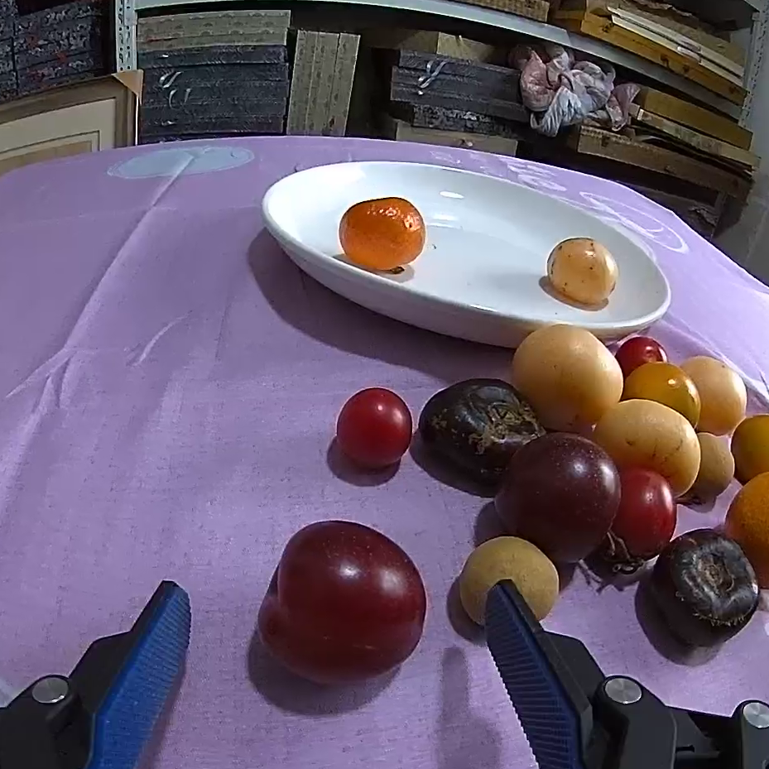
After rotating the photo 90 degrees clockwise, is the small red tomato seen at (376, 417) higher or lower than the pale yellow fruit seen at (513, 559)?
A) lower B) higher
-> B)
For a vector drawn from the pale yellow fruit seen at (513, 559) to the small red tomato seen at (376, 417) in image coordinates, does its horizontal component point left or right?
A) left B) right
-> A)
